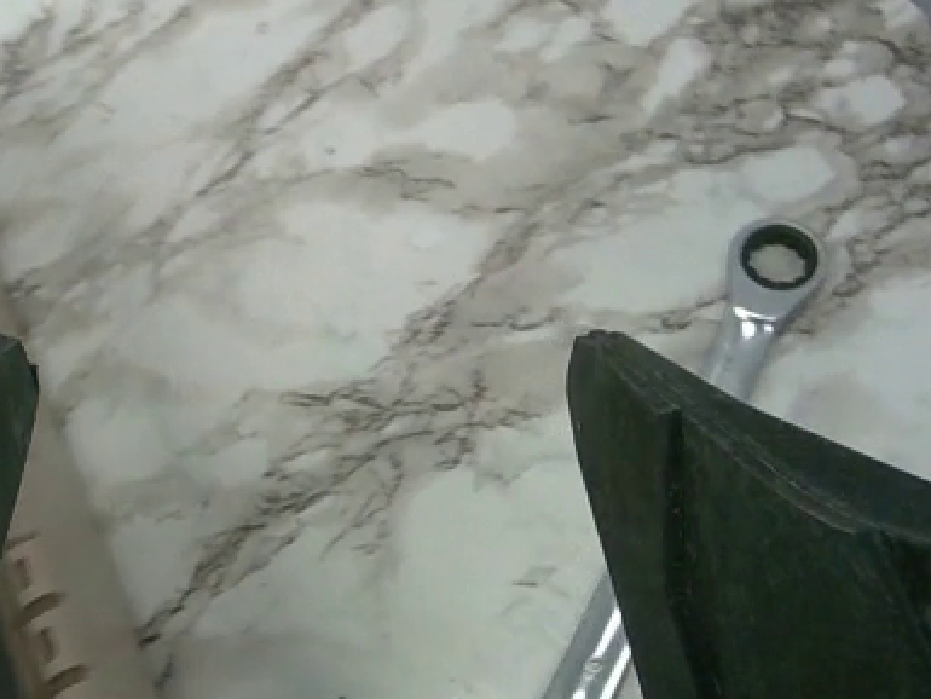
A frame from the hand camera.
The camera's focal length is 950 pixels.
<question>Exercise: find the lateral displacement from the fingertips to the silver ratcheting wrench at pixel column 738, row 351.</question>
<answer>right by 14.5 cm</answer>
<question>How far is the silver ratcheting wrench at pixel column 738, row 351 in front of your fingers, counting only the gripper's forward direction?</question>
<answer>around 9.7 cm</answer>
